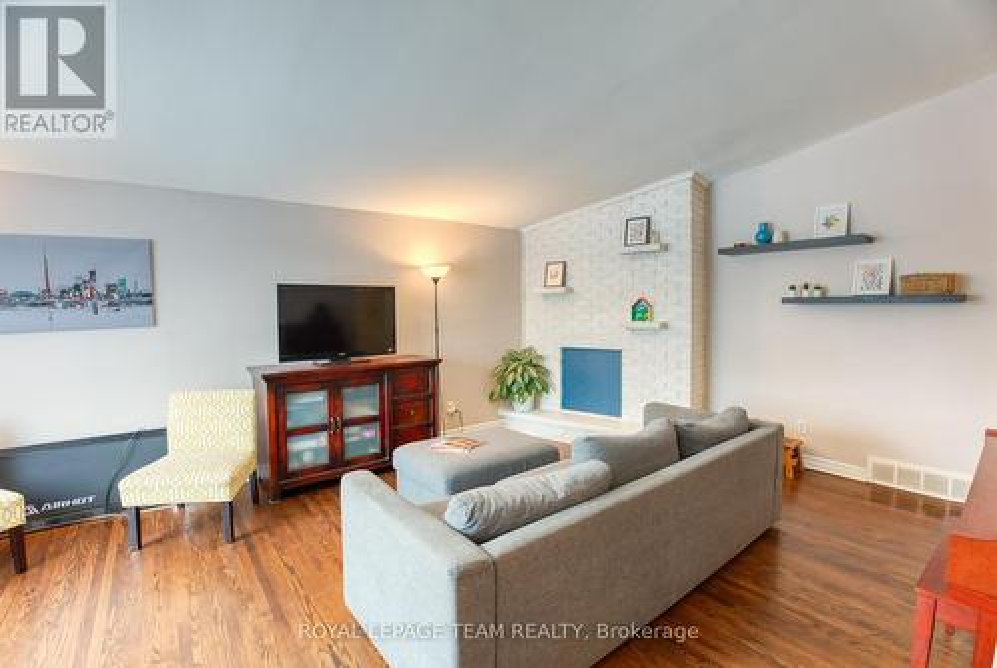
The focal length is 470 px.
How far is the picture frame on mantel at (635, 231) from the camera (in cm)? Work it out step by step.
Opposite edges: (637, 216), (637, 246)
Real size ≈ 29.0 cm
Size in pixels = 246 - 216 = 30 px
Distance = focal length × real size / size in pixels = 470 × 29.0 / 30 = 454.3 cm
